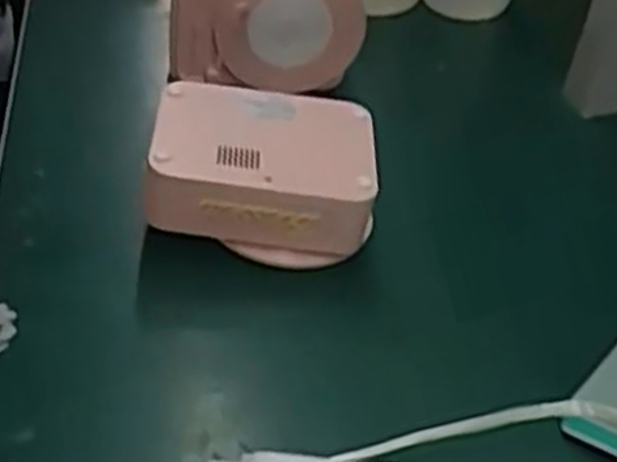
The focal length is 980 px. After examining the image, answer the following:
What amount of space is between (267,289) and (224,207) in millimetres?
52

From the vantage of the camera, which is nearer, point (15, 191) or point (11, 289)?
point (11, 289)

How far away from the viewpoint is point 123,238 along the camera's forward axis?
0.552 metres

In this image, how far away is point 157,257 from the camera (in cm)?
55.2

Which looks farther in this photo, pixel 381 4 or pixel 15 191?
pixel 381 4

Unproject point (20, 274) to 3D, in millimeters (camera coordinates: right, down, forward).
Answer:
(-158, 24, 527)

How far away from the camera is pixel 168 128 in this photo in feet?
1.837

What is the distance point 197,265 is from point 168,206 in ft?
0.126

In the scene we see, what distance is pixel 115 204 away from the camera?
0.579 meters

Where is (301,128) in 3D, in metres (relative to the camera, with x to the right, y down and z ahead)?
(-0.004, -0.059, 0.572)

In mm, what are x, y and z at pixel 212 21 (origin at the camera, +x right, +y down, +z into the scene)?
(-66, -145, 676)

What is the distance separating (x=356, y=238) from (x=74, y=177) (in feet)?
0.607

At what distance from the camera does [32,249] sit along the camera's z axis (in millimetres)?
548

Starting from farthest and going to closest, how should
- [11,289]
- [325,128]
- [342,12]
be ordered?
[342,12], [325,128], [11,289]

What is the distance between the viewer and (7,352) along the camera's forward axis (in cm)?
48.6

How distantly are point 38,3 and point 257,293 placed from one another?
1.463 ft

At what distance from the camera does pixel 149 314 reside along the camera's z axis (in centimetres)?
52.4

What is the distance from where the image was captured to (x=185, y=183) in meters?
0.532

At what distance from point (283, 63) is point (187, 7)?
0.078 meters

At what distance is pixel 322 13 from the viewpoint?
0.666m

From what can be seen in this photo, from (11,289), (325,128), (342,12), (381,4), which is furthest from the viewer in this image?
(381,4)

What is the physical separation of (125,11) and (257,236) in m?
0.358

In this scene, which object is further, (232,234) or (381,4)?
(381,4)
